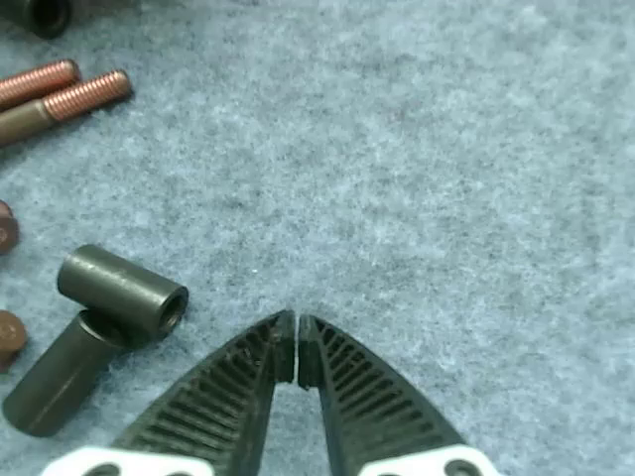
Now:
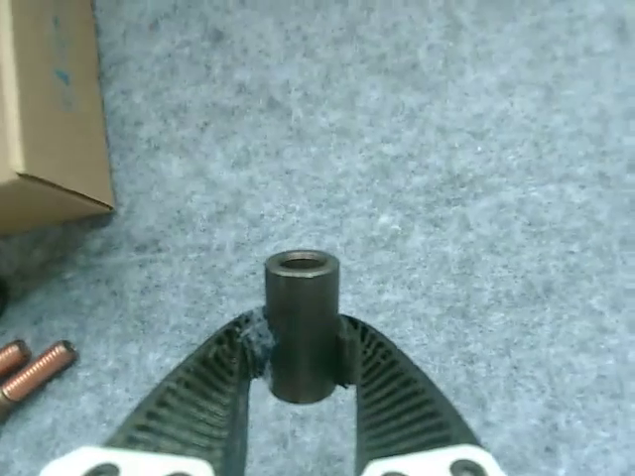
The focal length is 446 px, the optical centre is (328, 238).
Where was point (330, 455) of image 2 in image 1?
[400, 258]
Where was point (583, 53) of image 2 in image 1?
out of view
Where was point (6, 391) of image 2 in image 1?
[48, 105]
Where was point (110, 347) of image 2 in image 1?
[173, 91]
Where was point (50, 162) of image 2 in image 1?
out of view
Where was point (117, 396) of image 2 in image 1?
[168, 145]
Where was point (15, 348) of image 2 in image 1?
[69, 65]
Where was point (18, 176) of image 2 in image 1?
out of view
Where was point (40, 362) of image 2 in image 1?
[92, 82]
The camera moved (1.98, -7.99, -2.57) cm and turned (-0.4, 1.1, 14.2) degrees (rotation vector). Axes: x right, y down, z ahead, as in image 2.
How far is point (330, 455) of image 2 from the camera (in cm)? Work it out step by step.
In image 1: (400, 258)
Lens distortion: small
With the camera's turn undone = (400, 258) rotated by (0.4, -1.1, -14.2) degrees = (394, 238)
Disparity in y = 238 - 455 = -217 px
Pixels from centre = 238 - 238 = 0 px
Depth = (focal length * move down - pixels from centre * move ahead) / disparity = (446 * (-7.99) - 0 * (-2.57)) / (-217) = (-3563.54 - 0) / (-217) = -3563.54 / (-217) = 16.4 cm
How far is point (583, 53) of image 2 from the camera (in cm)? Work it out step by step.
In image 1: out of view, so can't triangulate
Depth ≈ 17.7 cm
